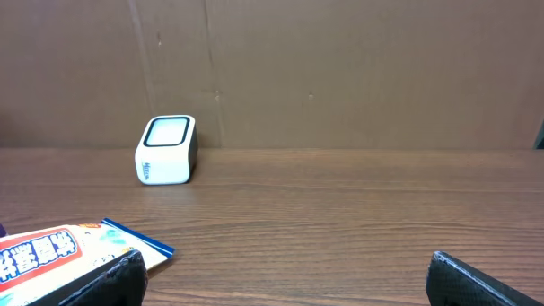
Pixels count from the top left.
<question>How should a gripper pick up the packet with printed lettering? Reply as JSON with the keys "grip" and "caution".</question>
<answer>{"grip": "pinch gently near an edge", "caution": "avoid squeezing hard enough to tear the wrapper"}</answer>
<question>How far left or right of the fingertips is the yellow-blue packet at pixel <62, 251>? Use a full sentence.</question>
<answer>Measured left/right from the fingertips, the yellow-blue packet at pixel <62, 251> sits 22.5 cm to the left.</answer>
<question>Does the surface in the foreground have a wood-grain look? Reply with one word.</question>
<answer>Yes</answer>
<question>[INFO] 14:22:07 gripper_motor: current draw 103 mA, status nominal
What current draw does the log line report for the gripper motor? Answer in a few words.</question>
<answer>103 mA</answer>
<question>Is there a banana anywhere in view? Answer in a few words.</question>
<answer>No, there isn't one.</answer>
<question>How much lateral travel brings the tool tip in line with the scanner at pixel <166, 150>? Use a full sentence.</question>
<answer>The left-right offset of the scanner at pixel <166, 150> with respect to the end effector is 20.2 cm to the left.</answer>
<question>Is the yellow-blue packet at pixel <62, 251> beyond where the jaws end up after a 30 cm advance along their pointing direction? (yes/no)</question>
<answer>no</answer>
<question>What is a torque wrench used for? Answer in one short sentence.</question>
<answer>It tightens a bolt or nut to a chosen torque.</answer>
